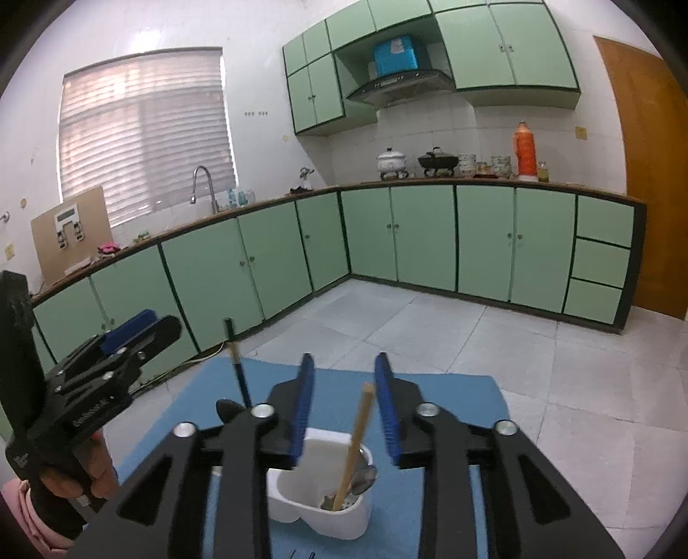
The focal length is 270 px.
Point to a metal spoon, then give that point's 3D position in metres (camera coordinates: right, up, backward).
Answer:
(363, 478), at (0.015, -0.139, -0.162)

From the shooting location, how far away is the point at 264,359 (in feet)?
4.573

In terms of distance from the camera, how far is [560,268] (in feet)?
3.619

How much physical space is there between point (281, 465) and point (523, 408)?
1.117 m

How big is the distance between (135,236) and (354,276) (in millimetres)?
1819

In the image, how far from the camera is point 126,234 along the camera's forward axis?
4.327ft

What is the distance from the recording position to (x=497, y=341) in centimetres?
121.0

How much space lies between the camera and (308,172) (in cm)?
223.7

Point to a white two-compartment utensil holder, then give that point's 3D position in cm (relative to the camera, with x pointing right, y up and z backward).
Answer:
[315, 509], at (-2.1, -16.2, -14.8)

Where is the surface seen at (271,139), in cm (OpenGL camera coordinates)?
(-65.1, 138.4, -201.9)

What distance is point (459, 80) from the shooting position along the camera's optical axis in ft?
3.571

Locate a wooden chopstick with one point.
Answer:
(356,443)

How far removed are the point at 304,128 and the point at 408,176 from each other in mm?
1054

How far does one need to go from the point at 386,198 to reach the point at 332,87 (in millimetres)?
1105

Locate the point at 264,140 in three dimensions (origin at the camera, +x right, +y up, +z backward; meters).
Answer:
(-0.699, 1.346, -1.972)

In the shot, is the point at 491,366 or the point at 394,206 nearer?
the point at 491,366

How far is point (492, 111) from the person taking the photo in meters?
1.365

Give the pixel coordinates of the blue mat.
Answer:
[434,396]

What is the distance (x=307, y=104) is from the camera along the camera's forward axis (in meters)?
1.920

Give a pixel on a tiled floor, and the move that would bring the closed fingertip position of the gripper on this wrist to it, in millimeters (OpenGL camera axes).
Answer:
[538, 353], offset (978, -266, -914)

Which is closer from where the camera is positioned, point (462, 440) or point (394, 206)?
point (462, 440)

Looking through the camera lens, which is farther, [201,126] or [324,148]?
[324,148]
